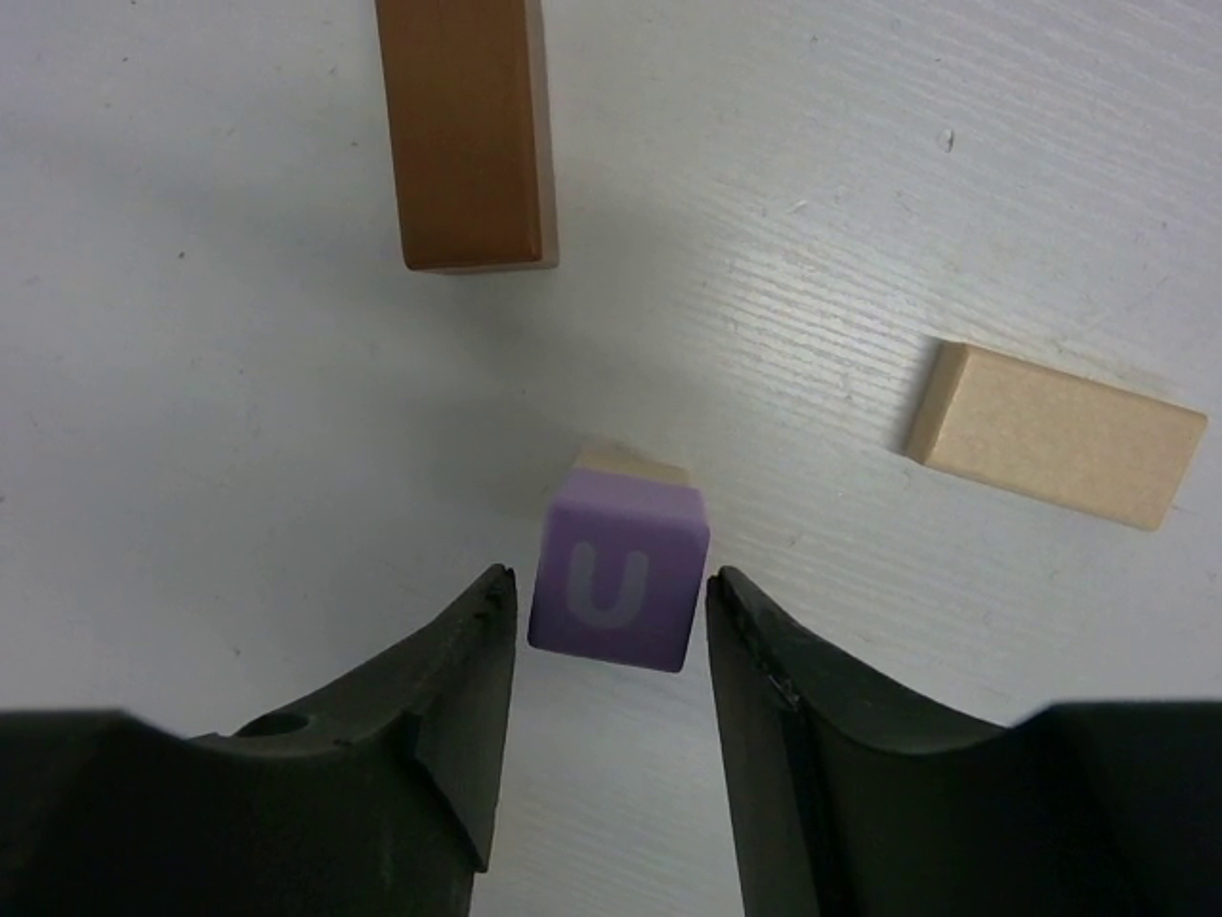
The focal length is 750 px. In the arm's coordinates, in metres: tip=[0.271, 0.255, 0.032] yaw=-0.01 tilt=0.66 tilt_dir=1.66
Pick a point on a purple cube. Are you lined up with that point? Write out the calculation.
Purple cube: at (625, 535)
Spot straight below the gripper: (610, 581)
Gap right in the picture ≈ 0.004 m
Gap up in the picture ≈ 0.013 m
Picture right, in the arm's axes = (cos(yaw), sin(yaw)) = (cos(-0.01), sin(-0.01)) = (1.000, -0.010)
Picture up, in the arm's axes = (-sin(yaw), cos(yaw)) = (0.010, 1.000)
Move = gap right · picture right + gap up · picture up = 0.004 · (1.000, -0.010) + 0.013 · (0.010, 1.000) = (0.004, 0.013) m
New position = tip + move = (0.271, 0.255) + (0.004, 0.013) = (0.275, 0.268) m
Length of the move = √(0.004² + 0.013²) = 0.014 m
Lined up (within 0.02 m)? 0.014 < 0.02, so yes
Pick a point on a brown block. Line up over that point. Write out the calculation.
Brown block: at (464, 71)
Spot straight below the gripper: (610, 581)
Gap right in the picture ≈ -0.029 m
Gap up in the picture ≈ 0.100 m
Picture right, in the arm's axes = (cos(yaw), sin(yaw)) = (cos(-0.01), sin(-0.01)) = (1.000, -0.010)
Picture up, in the arm's axes = (-sin(yaw), cos(yaw)) = (0.010, 1.000)
Move = gap right · picture right + gap up · picture up = -0.029 · (1.000, -0.010) + 0.100 · (0.010, 1.000) = (-0.028, 0.100) m
New position = tip + move = (0.271, 0.255) + (-0.028, 0.100) = (0.243, 0.355) m
Length of the move = √((-0.028)² + 0.100²) = 0.104 m
Already lined up (within 0.02 m)? 0.104 ≥ 0.02, so no
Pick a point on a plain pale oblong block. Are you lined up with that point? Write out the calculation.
Plain pale oblong block: at (1003, 421)
Spot straight below the gripper: (610, 581)
Gap right in the picture ≈ 0.087 m
Gap up in the picture ≈ 0.029 m
Picture right, in the arm's axes = (cos(yaw), sin(yaw)) = (cos(-0.01), sin(-0.01)) = (1.000, -0.010)
Picture up, in the arm's axes = (-sin(yaw), cos(yaw)) = (0.010, 1.000)
Move = gap right · picture right + gap up · picture up = 0.087 · (1.000, -0.010) + 0.029 · (0.010, 1.000) = (0.087, 0.028) m
New position = tip + move = (0.271, 0.255) + (0.087, 0.028) = (0.358, 0.283) m
Length of the move = √(0.087² + 0.028²) = 0.091 m
Lined up (within 0.02 m)? 0.091 ≥ 0.02, so no
